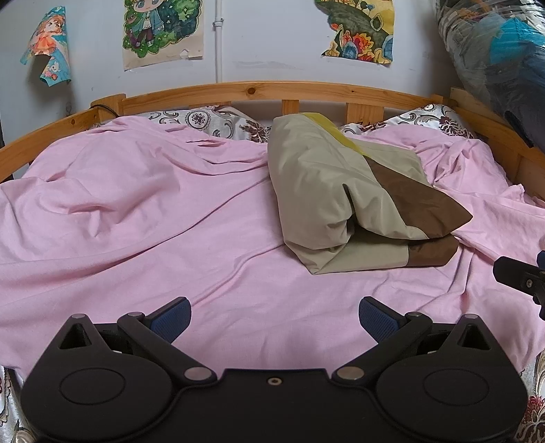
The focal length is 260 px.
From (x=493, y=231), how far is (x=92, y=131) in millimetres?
769

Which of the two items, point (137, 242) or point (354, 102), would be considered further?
point (354, 102)

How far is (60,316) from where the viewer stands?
18.0cm

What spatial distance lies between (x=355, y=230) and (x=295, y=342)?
16.8cm

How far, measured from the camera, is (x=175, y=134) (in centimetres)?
52.0

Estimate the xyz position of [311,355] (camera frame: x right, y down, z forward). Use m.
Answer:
(0.035, 0.120, 0.210)

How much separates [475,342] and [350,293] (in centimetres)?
21.4

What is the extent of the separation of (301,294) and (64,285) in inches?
10.31

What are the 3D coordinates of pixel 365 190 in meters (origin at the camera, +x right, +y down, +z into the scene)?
(0.101, -0.035, 0.272)

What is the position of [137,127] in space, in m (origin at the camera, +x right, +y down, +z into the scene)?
(-0.265, -0.188, 0.441)

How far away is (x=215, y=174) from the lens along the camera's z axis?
0.495 m

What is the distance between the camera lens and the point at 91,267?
0.750 feet

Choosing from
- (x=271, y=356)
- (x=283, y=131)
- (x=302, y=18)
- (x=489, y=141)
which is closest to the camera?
(x=271, y=356)

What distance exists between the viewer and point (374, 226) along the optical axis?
0.938 feet

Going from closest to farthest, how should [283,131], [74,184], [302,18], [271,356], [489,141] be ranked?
[271,356], [74,184], [283,131], [489,141], [302,18]

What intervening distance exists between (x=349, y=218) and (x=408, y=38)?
0.766m

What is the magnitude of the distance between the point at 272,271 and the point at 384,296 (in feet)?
0.446

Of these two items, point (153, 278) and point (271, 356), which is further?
point (153, 278)

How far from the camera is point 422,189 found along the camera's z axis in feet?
1.075

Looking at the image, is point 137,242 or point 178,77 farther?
point 178,77

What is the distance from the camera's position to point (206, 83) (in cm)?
67.3

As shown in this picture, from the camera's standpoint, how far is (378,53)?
646 mm

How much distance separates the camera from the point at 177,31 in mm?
571
